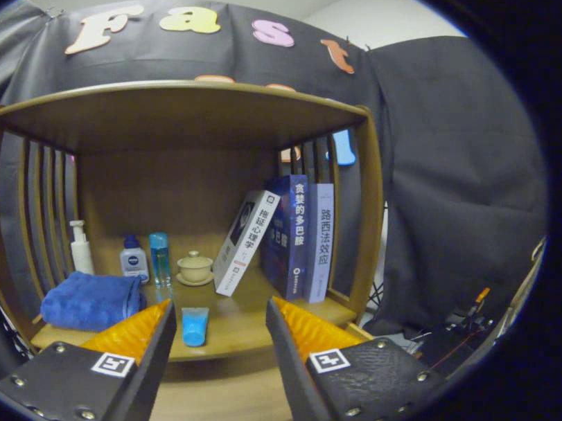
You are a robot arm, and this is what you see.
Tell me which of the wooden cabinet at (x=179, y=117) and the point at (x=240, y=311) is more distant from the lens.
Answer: The farther one is the point at (x=240, y=311).
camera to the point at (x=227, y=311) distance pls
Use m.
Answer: 0.361m from the camera.
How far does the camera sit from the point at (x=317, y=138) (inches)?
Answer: It's about 17.8in away.
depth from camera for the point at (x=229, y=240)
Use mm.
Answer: Somewhere near 531mm.
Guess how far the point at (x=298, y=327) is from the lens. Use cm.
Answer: Estimated at 10.8cm.
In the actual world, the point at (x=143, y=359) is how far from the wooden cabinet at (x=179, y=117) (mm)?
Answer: Close to 350mm.
